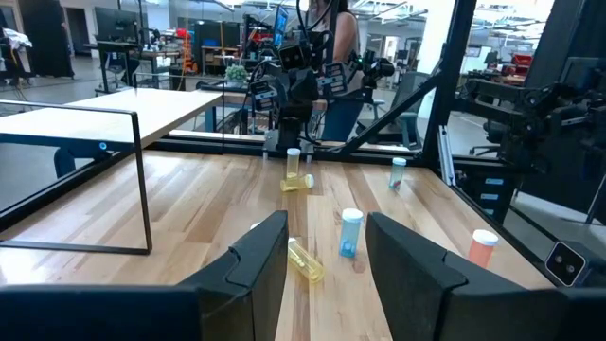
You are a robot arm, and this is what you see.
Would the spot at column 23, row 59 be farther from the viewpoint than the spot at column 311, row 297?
Yes
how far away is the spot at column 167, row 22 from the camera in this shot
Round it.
417 cm
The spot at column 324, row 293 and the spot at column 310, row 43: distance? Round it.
46 cm
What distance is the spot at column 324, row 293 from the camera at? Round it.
34 cm
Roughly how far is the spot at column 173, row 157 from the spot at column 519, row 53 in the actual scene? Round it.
470 cm
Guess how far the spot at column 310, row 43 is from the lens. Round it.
59 cm
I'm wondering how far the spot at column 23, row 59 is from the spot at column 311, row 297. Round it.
563 cm
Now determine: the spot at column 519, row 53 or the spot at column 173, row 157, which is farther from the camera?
The spot at column 519, row 53
